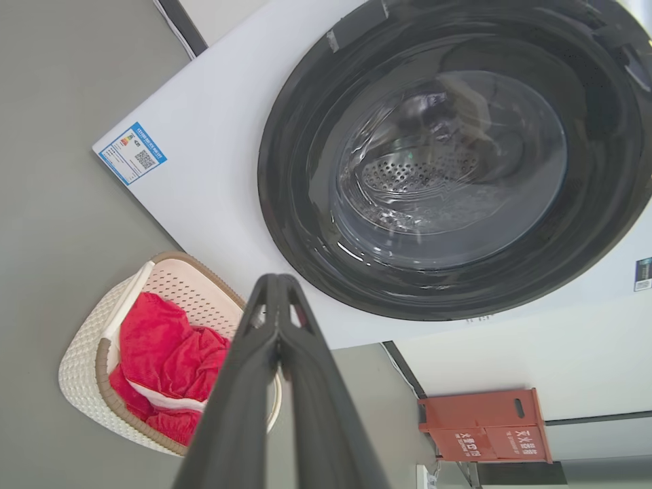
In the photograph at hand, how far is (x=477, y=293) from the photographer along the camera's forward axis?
0.579 m

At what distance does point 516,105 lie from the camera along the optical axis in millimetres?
419

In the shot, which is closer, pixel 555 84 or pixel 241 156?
pixel 555 84

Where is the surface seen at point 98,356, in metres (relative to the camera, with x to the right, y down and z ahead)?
(-0.247, 0.124, 0.332)

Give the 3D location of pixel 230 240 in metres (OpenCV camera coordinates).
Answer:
(-0.178, -0.008, 0.598)

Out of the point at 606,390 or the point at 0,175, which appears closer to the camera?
the point at 0,175

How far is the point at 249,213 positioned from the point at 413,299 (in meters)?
0.322

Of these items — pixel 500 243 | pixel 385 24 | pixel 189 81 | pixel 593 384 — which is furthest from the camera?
pixel 593 384

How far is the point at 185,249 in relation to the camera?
0.634 metres

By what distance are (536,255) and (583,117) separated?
20.4 cm

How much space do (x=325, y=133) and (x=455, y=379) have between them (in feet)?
5.142

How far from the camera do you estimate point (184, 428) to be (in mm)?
439

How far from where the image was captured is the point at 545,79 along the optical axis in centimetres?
38.3

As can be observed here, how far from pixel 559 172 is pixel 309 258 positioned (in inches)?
14.44

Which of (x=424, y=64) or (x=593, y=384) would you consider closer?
(x=424, y=64)

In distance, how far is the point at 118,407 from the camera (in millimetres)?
329

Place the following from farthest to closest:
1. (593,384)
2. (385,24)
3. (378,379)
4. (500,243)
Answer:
(593,384) > (378,379) > (500,243) > (385,24)

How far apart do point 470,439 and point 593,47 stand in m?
1.693

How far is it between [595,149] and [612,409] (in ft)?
6.088

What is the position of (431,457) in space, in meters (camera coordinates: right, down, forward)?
(0.485, 0.991, 1.621)

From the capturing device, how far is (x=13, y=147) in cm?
42.0

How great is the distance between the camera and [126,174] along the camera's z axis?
536mm

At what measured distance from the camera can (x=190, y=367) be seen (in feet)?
1.682
